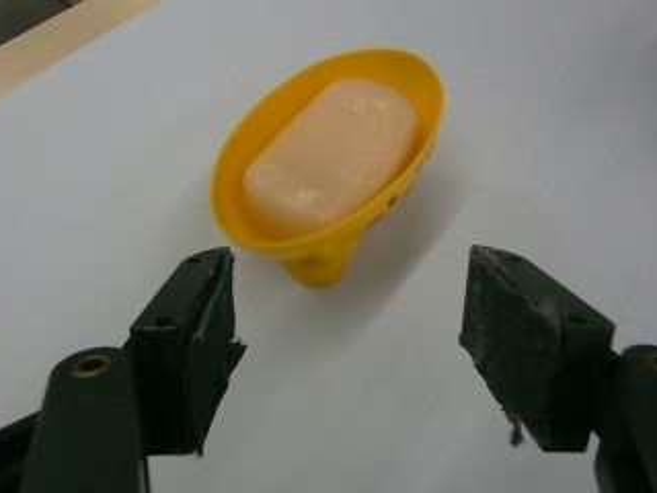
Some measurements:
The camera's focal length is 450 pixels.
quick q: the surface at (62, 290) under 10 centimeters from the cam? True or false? False.
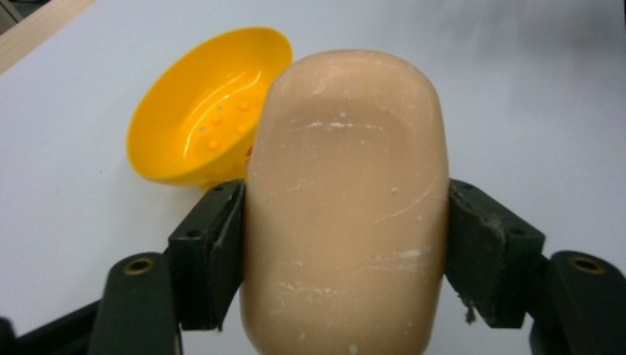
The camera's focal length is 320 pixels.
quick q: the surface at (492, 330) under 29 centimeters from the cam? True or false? True.
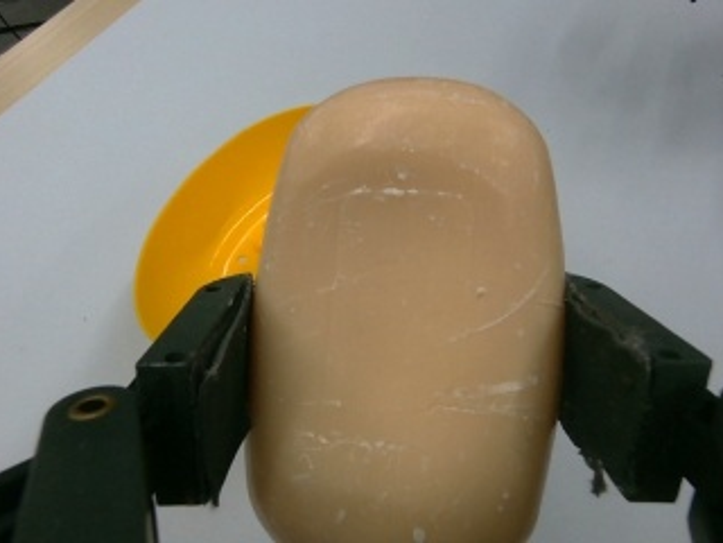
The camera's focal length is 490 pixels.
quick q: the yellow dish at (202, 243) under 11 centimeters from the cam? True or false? False.
